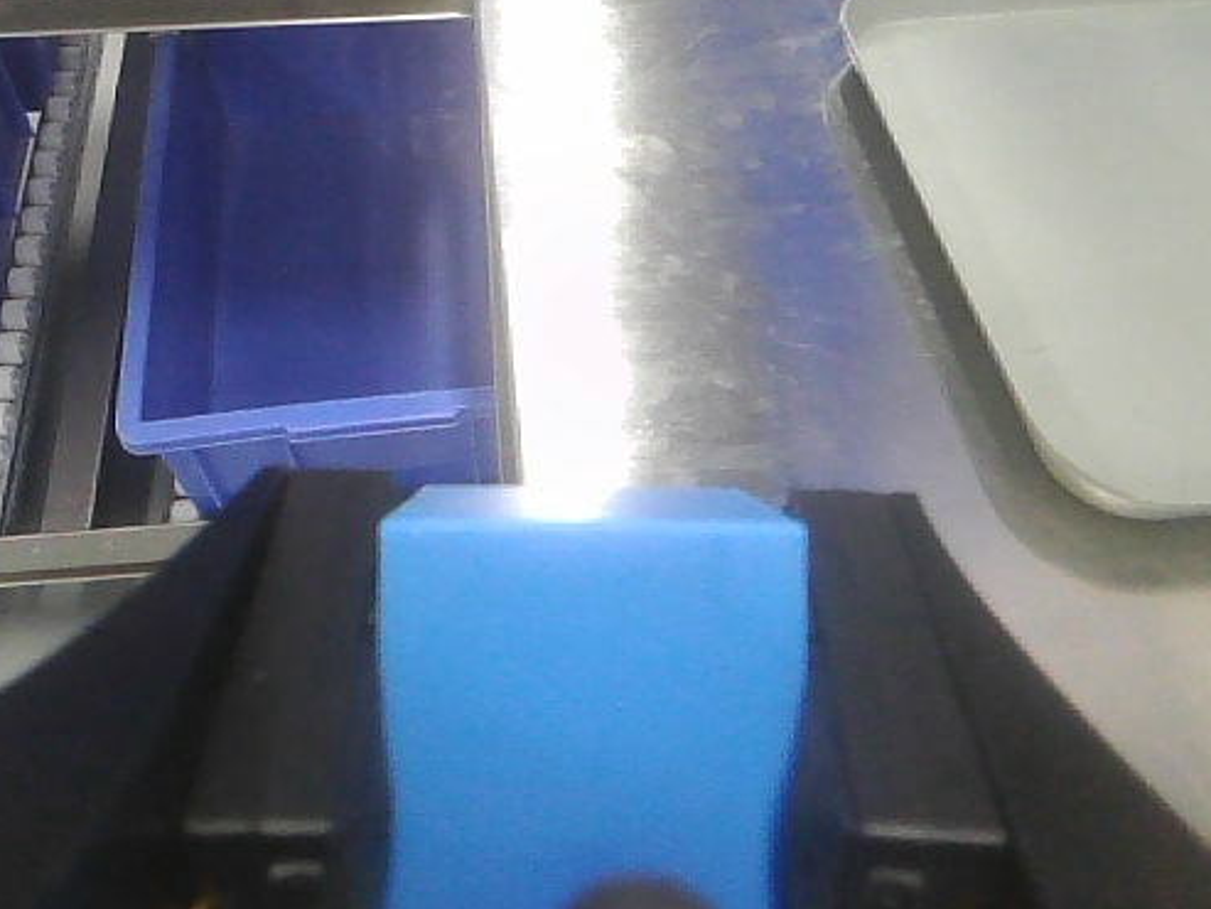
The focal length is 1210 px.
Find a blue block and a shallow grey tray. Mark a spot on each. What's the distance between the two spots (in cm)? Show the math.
Blue block: pixel (595, 669), depth ≈ 9.8 cm
Shallow grey tray: pixel (1131, 138), depth ≈ 41.8 cm
Offset in the image plane ≈ 21.0 cm
Depth offset = 41.8 - 9.8 = 32.0 cm
Distance = √(offset in the image plane² + depth offset²) = √(21.0² + 32.0²) = 38.3 cm
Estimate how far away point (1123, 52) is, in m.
0.45
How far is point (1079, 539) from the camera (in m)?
0.32
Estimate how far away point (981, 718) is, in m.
0.09
